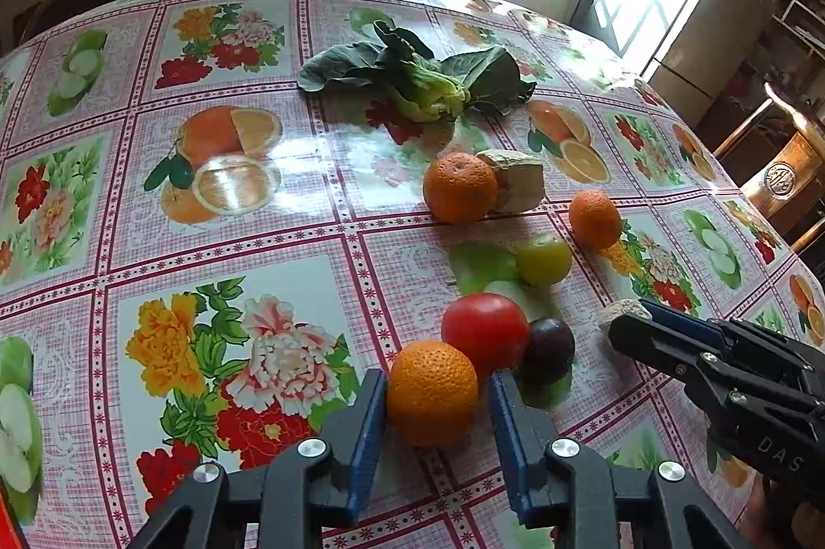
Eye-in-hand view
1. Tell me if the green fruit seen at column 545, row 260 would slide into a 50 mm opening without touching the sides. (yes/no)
yes
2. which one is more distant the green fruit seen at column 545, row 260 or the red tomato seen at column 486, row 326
the green fruit
